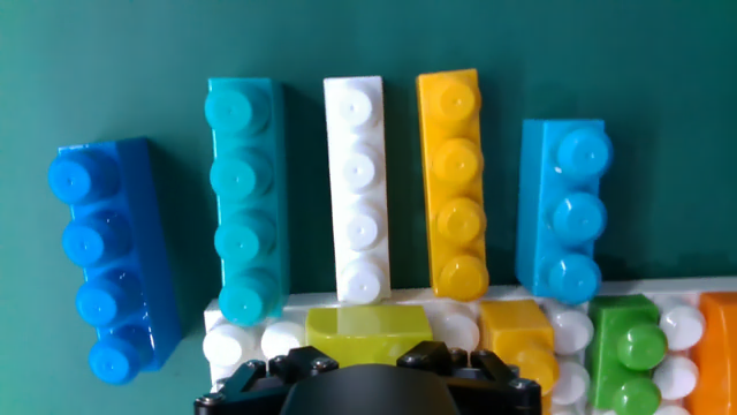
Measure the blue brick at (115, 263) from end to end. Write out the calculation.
Physical size ≈ 12.0 cm
Opposite edges: (94, 144), (136, 375)
Size in pixels = √((136 − 94)² + (375 − 144)²) = 235 px
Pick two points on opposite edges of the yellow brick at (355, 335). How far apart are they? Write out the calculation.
Physical size ≈ 5.1 cm
Opposite edges: (306, 338), (430, 332)
Size in pixels = √((430 − 306)² + (338 − 332)²) = 124 px
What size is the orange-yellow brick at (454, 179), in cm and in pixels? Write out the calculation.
Physical size ≈ 12.1 cm
Opposite edges: (447, 72), (463, 300)
Size in pixels = √((463 − 447)² + (300 − 72)²) = 229 px
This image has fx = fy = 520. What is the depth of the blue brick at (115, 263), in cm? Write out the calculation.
Distance from the camera = focal length × physical size / size in pixels = 520 × 12.0 / 235 = 26.6 cm
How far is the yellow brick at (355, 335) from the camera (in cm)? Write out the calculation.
Distance from the camera = focal length × physical size / size in pixels = 520 × 5.1 / 124 = 21.4 cm
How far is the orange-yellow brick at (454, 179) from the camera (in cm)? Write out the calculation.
Distance from the camera = focal length × physical size / size in pixels = 520 × 12.1 / 229 = 27.5 cm
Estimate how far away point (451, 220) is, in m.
0.276
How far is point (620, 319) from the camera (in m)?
0.281
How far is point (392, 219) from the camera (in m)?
0.316
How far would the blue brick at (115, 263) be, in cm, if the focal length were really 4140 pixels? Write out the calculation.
Distance from the camera = focal length × physical size / size in pixels = 4140 × 12.0 / 235 = 211.4 cm
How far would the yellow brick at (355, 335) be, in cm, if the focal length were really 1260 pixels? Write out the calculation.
Distance from the camera = focal length × physical size / size in pixels = 1260 × 5.1 / 124 = 51.8 cm
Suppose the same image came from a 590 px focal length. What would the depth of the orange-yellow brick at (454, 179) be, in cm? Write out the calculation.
Distance from the camera = focal length × physical size / size in pixels = 590 × 12.1 / 229 = 31.2 cm
